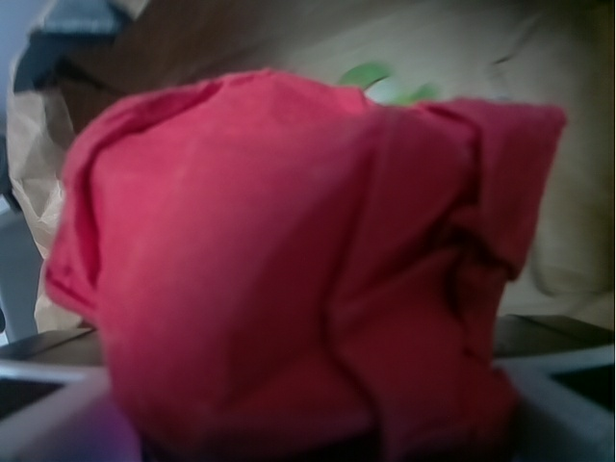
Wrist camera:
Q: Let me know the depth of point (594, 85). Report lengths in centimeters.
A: Looks like 13.3 cm.
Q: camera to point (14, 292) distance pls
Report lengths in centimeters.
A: Close to 30.0 cm.
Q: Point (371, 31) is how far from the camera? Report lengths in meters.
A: The camera is 0.160 m from point (371, 31).
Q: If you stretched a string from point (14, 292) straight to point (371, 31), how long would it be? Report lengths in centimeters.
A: It comes to 38.9 cm.
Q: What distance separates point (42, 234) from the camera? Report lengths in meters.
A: Depth: 0.099 m.
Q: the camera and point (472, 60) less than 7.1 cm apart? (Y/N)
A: N
